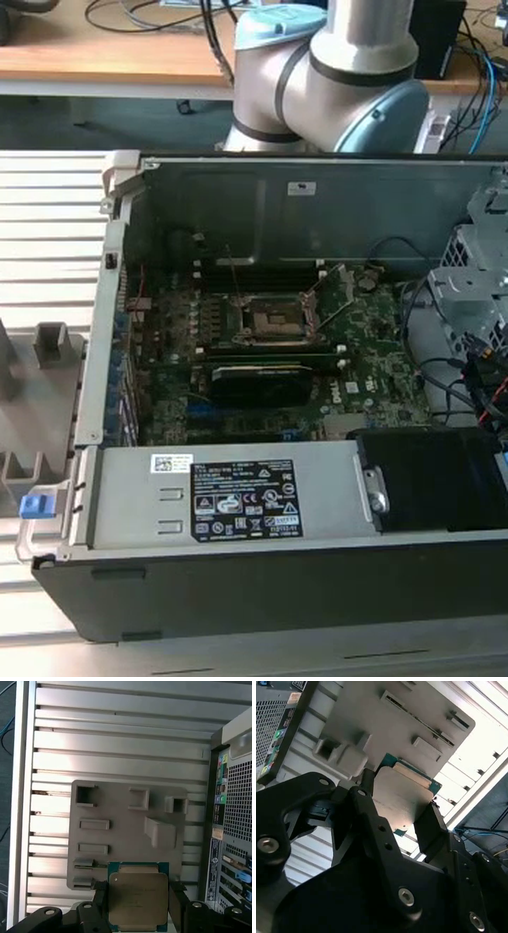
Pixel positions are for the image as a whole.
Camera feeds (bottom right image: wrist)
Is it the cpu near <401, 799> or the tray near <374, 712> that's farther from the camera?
My answer is the tray.

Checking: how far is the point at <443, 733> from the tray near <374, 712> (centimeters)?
About 11.9 cm, straight-line.

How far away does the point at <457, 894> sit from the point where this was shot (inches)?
Maybe 2.9 in.

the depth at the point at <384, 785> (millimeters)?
That's 139 mm.

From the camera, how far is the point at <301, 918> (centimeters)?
Roughly 5.2 cm from the viewpoint.

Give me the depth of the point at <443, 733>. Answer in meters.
About 0.335 m.

